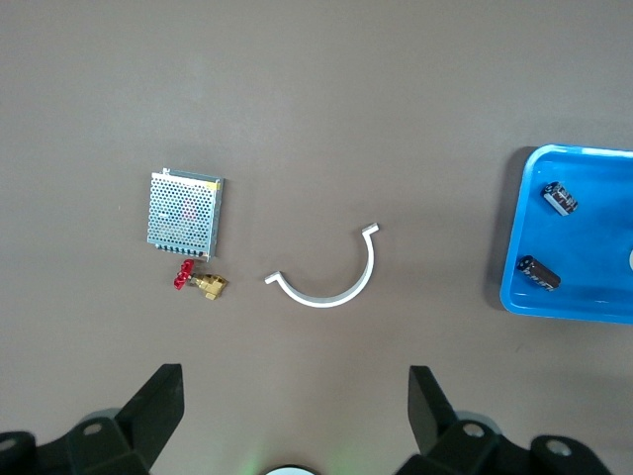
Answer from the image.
[request] Looking at this photo, what's the depth of the spot at (259, 381)? Answer in a sentence.
[reply] The camera is separated from the spot at (259, 381) by 67.5 cm.
[request] How far is the spot at (124, 180) to the spot at (16, 26)? Answer in a sentence.
[reply] Going straight from the spot at (124, 180) to the spot at (16, 26) covers 26.5 cm.
[request] Distance to the spot at (305, 454) exceeds distance to the spot at (549, 142) by how much? Answer in a sentence.
[reply] Subtracting the depth of the spot at (549, 142) from that of the spot at (305, 454) gives 12.5 cm.
[request] Q: distance between the spot at (537, 398) and the spot at (305, 454)? Answer in a sentence.
[reply] A straight line from the spot at (537, 398) to the spot at (305, 454) would be 42.7 cm long.
[request] Measure the straight-line distance from the spot at (259, 381) to the spot at (46, 280). Answer in a sentence.
[reply] Between the spot at (259, 381) and the spot at (46, 280), the distance is 40.3 cm.
[request] Give me the depth of the spot at (46, 280). Answer in a sentence.
[reply] Relative to the camera, the spot at (46, 280) sits at a depth of 64.9 cm.
[request] If I'm looking through this camera, how far away is the spot at (124, 180)? Answer in a sentence.
[reply] The estimated depth of the spot at (124, 180) from the camera is 61.0 cm.
